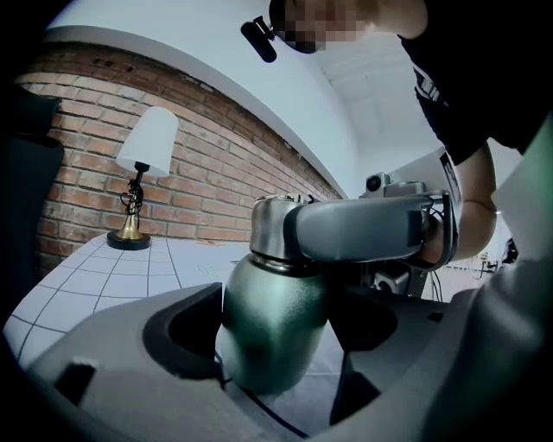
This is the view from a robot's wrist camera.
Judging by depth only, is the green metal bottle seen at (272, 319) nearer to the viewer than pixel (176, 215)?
Yes.
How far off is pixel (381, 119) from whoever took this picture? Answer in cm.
I'd estimate 172 centimetres.
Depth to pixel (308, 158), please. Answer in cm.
Looks like 96 centimetres.
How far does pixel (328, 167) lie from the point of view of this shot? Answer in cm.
Approximately 110 centimetres.
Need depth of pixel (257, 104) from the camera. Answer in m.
About 0.51 metres.
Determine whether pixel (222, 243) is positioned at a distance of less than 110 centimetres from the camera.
Yes.
